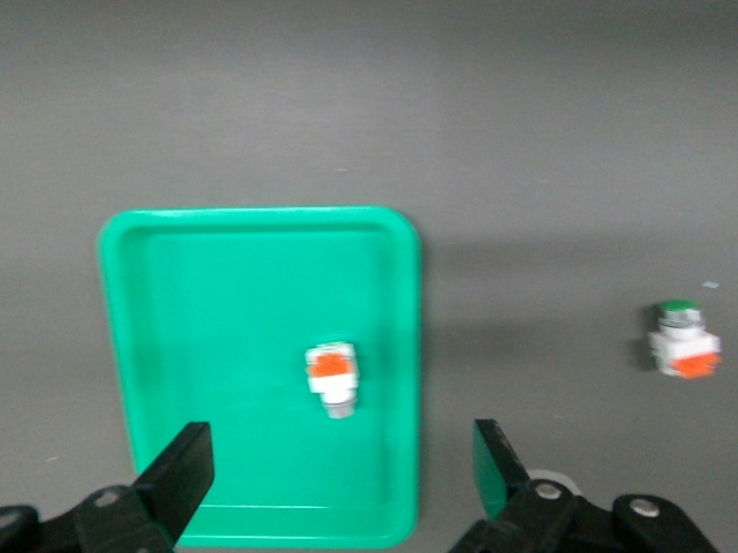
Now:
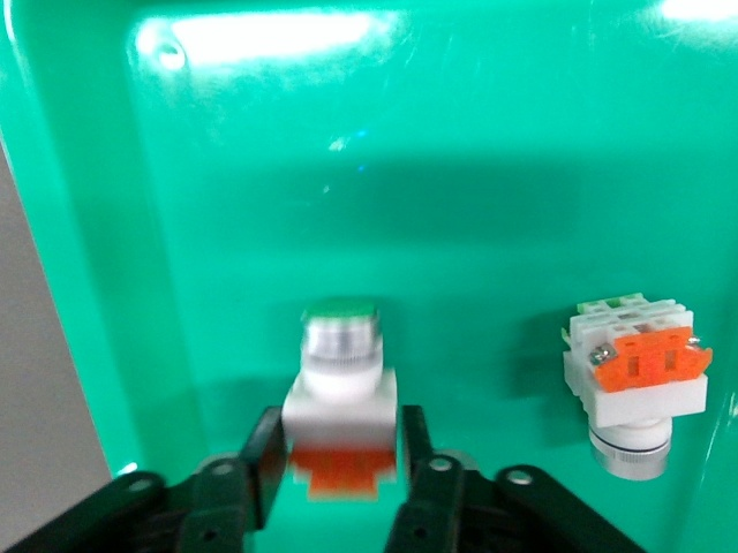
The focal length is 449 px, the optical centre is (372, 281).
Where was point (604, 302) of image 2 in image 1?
[330, 343]
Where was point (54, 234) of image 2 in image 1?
[117, 310]
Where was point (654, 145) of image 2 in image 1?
[338, 283]
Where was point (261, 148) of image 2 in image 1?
[194, 279]
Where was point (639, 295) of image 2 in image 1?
[343, 340]
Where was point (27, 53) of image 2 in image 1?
[117, 255]
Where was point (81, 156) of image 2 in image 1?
[129, 283]
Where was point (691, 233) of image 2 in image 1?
[360, 316]
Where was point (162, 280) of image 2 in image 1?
[153, 327]
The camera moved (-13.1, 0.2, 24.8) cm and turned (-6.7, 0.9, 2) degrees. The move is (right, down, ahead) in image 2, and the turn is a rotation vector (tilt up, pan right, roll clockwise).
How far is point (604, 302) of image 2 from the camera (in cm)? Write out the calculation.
Match in image 1: (330, 343)
Lens distortion: small
Without the rotation = (330, 343) rotated by (6.7, -0.9, -2) degrees = (325, 292)
Shift in x = 325 − 604 = -279 px
Pixels from centre = 325 − 372 = -47 px
Depth = (focal length × move right − pixels from centre × move ahead) / shift = (449 × (-13.1) − (-47) × 24.8) / (-279) = (-5881.9 − (-1165.6)) / (-279) = -4716.3 / (-279) = 16.9 cm
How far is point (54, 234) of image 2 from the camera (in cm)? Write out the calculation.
Match in image 1: (117, 310)
Lens distortion: small
Without the rotation = (117, 310) rotated by (6.7, -0.9, -2) degrees = (108, 267)
Shift in x = 108 − 54 = 54 px
Pixels from centre = 108 − 372 = -264 px
Depth = (focal length × move right − pixels from centre × move ahead) / shift = (449 × (-13.1) − (-264) × 24.8) / 54 = (-5881.9 − (-6547.2)) / 54 = 665.3 / 54 = 12.3 cm
